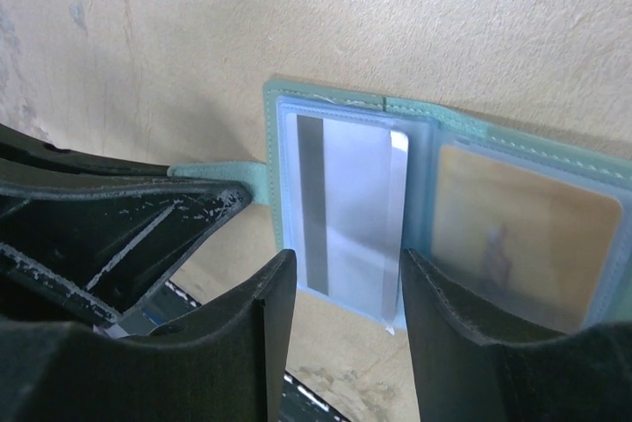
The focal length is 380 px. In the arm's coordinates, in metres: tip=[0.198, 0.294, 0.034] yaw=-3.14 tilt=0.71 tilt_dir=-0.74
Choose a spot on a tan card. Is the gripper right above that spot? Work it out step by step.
Tan card: pixel (524, 228)
Going straight down, the gripper lands at: (369, 239)
Offset right in the picture ≈ 0.058 m
Offset up in the picture ≈ 0.019 m
Picture right, in the arm's axes = (cos(yaw), sin(yaw)) = (cos(-3.14), sin(-3.14)) = (-1.000, -0.002)
Picture up, in the arm's axes = (-sin(yaw), cos(yaw)) = (0.002, -1.000)
Move = offset right × picture right + offset up × picture up = 0.058 × (-1.000, -0.002) + 0.019 × (0.002, -1.000) = (-0.058, -0.019) m
New position = tip + move = (0.198, 0.294) + (-0.058, -0.019) = (0.140, 0.275) m
Length of the move = √((-0.058)² + (-0.019)²) = 0.061 m
Lined up (within 0.02 m)? 0.061 ≥ 0.02, so no
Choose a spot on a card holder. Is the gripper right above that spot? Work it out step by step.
Card holder: pixel (606, 255)
Going straight down, the gripper lands at: (369, 239)
Offset right in the picture ≈ 0.083 m
Offset up in the picture ≈ 0.016 m, ignoring height (the point only appears below the landing spot because of the viewpoint)
Picture right, in the arm's axes = (cos(yaw), sin(yaw)) = (cos(-3.14), sin(-3.14)) = (-1.000, -0.002)
Picture up, in the arm's axes = (-sin(yaw), cos(yaw)) = (0.002, -1.000)
Move = offset right × picture right + offset up × picture up = 0.083 × (-1.000, -0.002) + 0.016 × (0.002, -1.000) = (-0.083, -0.016) m
New position = tip + move = (0.198, 0.294) + (-0.083, -0.016) = (0.115, 0.278) m
Length of the move = √((-0.083)² + (-0.016)²) = 0.085 m
Lined up (within 0.02 m)? 0.085 ≥ 0.02, so no
